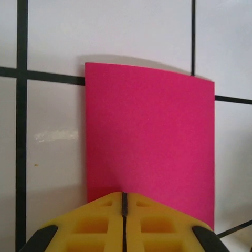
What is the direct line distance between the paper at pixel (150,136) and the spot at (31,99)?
62 millimeters

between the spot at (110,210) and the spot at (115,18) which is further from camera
the spot at (115,18)

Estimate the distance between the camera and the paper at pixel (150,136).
114 millimeters

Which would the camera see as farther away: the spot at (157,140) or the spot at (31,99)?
the spot at (157,140)

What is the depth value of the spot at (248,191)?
171 millimeters

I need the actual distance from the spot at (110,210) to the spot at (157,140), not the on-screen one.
53 millimeters

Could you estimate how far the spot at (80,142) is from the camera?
95 millimeters

